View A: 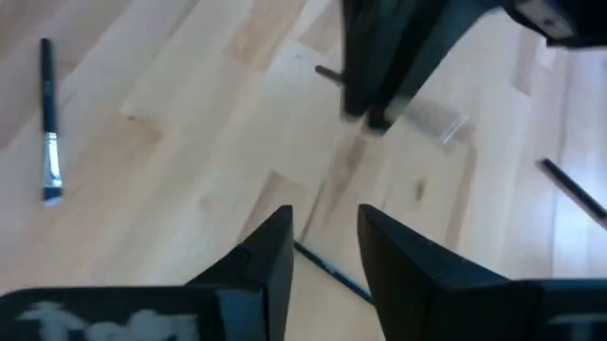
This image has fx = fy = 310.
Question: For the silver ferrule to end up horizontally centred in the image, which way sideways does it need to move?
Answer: Right.

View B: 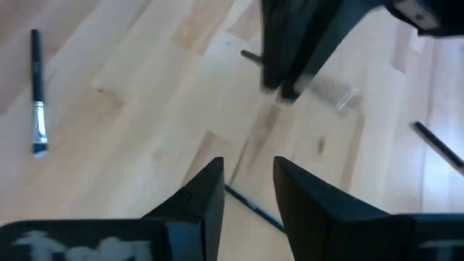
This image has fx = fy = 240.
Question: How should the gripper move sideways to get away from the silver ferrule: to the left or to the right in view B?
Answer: Right.

